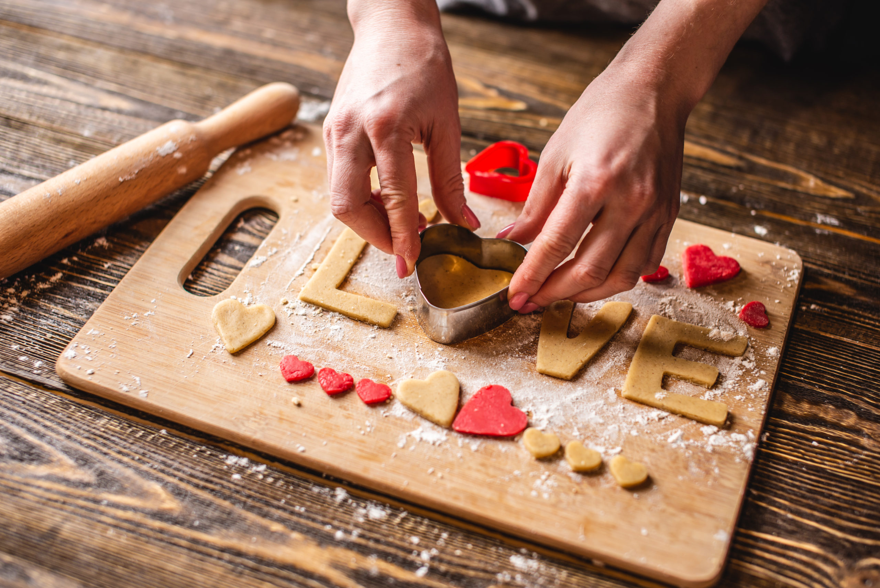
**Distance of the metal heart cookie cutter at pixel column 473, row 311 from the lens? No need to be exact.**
487 millimeters.

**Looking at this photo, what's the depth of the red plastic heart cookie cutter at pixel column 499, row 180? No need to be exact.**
578 millimeters.

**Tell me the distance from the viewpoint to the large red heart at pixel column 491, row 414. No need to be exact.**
464 millimeters.

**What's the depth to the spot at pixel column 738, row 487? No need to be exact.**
441 millimeters.

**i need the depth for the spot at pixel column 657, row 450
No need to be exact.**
455 millimeters.

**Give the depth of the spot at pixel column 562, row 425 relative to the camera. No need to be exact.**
465 millimeters.

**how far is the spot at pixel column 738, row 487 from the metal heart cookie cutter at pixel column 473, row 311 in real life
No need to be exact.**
182 millimeters.

